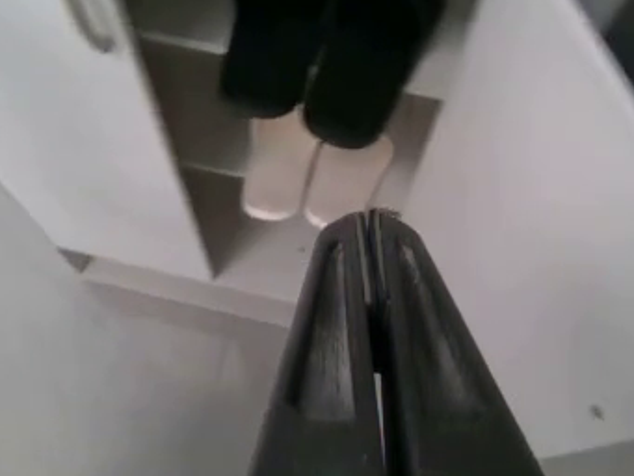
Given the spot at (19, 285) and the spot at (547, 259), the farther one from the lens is the spot at (19, 285).
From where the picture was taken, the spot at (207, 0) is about 58.8 cm away.
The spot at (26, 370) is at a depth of 117.6 cm.
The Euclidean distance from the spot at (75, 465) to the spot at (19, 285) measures 39.5 cm.
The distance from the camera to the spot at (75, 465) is 109.7 cm.
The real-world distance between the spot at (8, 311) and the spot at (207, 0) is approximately 90.7 cm.
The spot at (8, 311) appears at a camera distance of 122.8 cm.
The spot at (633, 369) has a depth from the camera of 33.7 cm.
